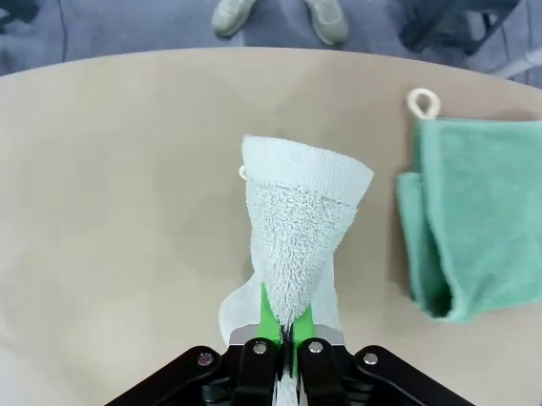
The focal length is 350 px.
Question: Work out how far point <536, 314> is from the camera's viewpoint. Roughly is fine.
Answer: I'd estimate 31 centimetres.

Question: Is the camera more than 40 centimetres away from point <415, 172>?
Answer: nope

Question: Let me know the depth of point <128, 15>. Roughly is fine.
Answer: 121 centimetres.

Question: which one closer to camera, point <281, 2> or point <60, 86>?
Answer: That's point <60, 86>.

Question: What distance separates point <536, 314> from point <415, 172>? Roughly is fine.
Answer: 24 centimetres

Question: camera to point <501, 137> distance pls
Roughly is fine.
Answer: Approximately 28 centimetres.

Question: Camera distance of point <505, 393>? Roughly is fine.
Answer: About 32 centimetres.

